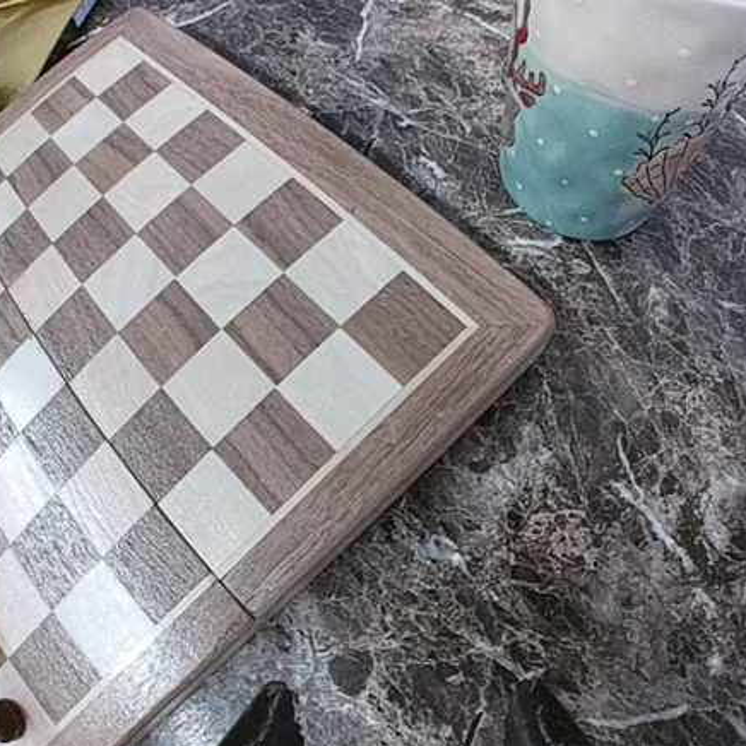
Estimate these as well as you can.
> sideways move needed to align with the board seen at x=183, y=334? Use a full sentence.
Relative to the jaws, the side-to-side position of the board is 79 millimeters left.
> What's the straight-line gap from fingertip to the tiny dark brown pawn seen at x=0, y=722? Use a full sentence.
The distance from the fingertips to the tiny dark brown pawn seen at x=0, y=722 is 166 millimeters.
> fingertips to the board, forward component along the tool axis only? Use a full sentence.
The forward distance from the fingertips along the approach axis to the board is 130 millimeters.
